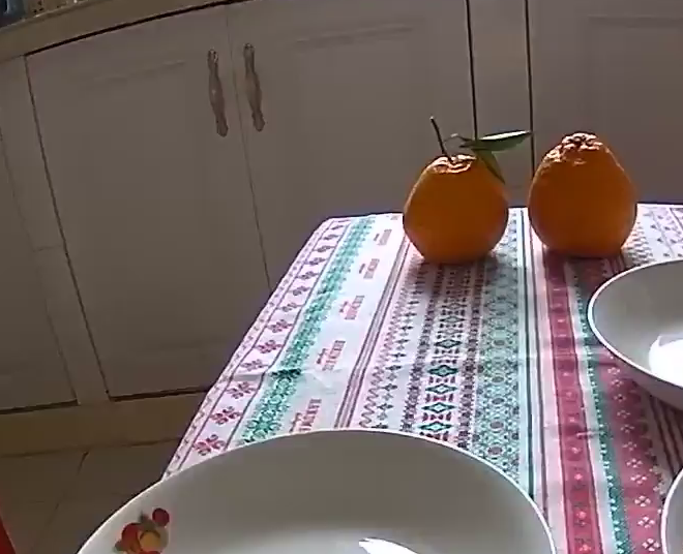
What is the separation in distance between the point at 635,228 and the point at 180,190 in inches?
34.14

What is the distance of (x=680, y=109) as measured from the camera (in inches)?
44.25

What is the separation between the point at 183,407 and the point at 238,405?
3.501 ft

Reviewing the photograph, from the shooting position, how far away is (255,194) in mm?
1284

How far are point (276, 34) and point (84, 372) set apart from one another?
0.734m

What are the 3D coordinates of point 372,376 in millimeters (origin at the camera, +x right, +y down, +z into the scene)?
(17, 56, 436)

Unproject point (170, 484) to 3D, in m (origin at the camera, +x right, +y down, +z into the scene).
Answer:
(-0.075, 0.084, 0.315)

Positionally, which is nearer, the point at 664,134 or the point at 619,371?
the point at 619,371

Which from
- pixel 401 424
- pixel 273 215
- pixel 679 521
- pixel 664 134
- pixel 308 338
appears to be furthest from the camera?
pixel 273 215

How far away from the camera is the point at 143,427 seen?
1.482 meters

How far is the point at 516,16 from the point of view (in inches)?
43.88

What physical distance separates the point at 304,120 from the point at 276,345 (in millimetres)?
789

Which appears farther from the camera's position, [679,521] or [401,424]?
[401,424]

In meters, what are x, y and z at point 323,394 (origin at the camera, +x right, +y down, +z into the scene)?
(-0.010, 0.064, 0.424)

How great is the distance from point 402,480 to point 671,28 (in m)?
1.022

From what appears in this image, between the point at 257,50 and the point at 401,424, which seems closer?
the point at 401,424

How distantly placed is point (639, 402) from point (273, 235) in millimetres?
982

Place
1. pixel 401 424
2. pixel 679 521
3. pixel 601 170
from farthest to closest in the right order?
pixel 601 170 → pixel 401 424 → pixel 679 521

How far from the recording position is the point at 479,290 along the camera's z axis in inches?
20.76

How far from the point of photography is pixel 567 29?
3.643ft

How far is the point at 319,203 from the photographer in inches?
50.14

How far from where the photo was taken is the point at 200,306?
137.4cm

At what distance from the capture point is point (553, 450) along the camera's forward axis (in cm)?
34.2
